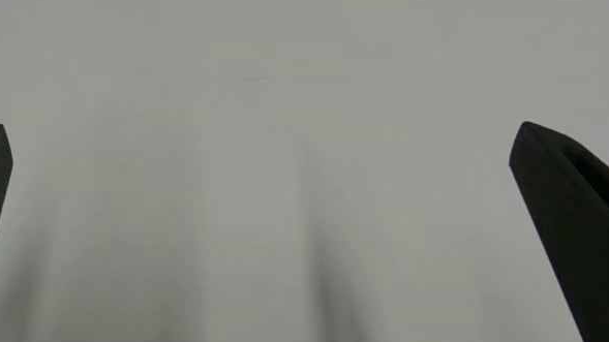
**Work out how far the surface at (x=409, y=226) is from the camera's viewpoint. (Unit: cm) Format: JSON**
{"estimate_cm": 26.7}

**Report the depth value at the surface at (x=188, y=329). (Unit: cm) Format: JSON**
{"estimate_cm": 21.8}

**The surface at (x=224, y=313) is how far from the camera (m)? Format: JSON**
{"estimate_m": 0.224}

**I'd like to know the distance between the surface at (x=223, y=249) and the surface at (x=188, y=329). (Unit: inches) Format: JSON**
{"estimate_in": 1.5}

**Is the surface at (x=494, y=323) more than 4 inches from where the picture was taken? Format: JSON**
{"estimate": true}

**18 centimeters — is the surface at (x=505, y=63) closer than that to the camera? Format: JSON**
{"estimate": false}

